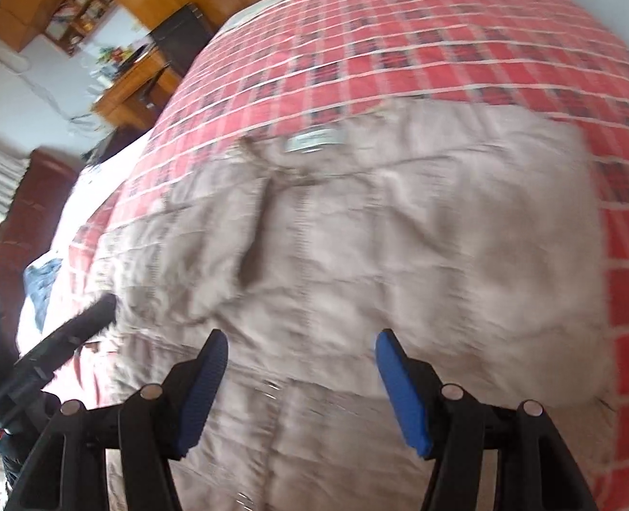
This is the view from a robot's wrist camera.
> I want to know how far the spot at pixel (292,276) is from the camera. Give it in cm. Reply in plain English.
The camera is 21.6 centimetres from the spot at pixel (292,276).
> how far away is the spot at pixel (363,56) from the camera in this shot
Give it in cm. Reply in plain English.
31.9 centimetres, roughly.
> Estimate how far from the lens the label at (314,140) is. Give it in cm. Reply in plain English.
It's 28.0 centimetres away.
